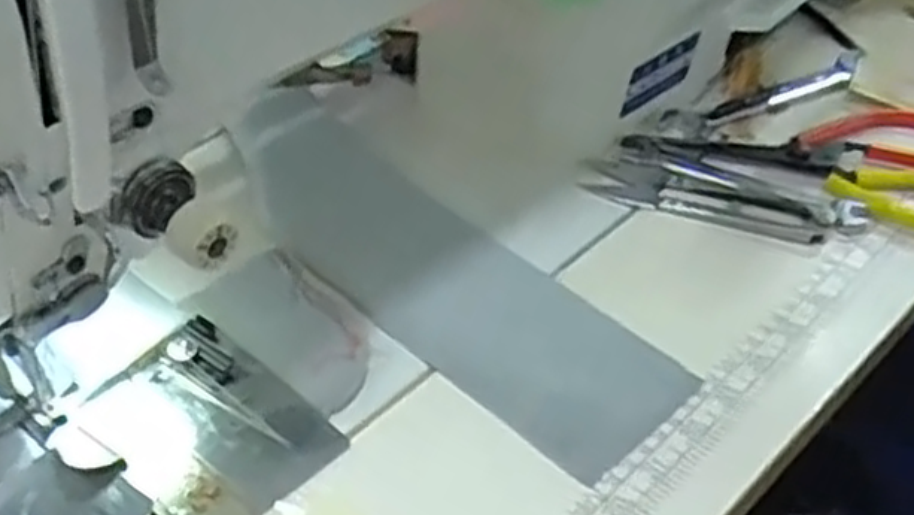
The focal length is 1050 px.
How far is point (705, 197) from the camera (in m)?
0.50
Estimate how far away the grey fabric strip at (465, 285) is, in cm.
46.5
